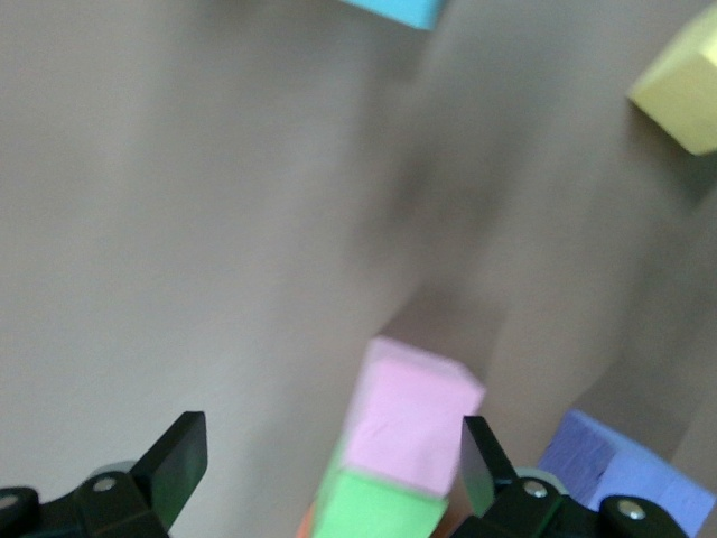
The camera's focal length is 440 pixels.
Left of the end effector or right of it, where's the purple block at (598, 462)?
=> right
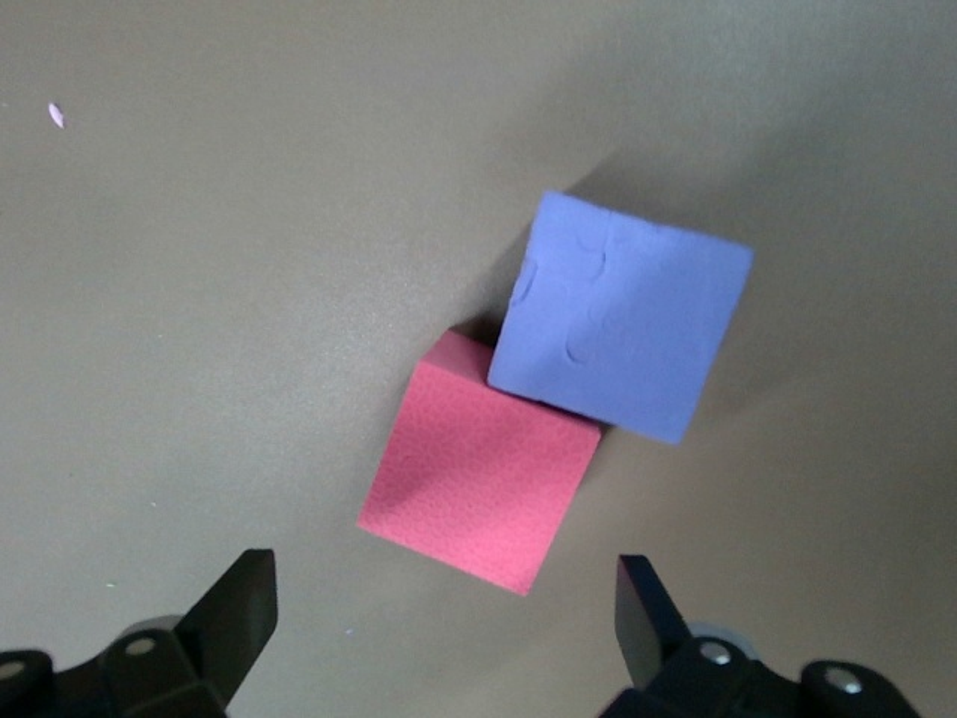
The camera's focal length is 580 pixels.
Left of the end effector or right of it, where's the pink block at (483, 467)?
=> right
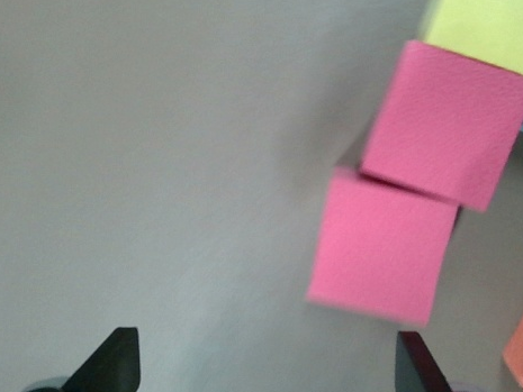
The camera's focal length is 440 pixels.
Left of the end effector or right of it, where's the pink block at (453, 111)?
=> right
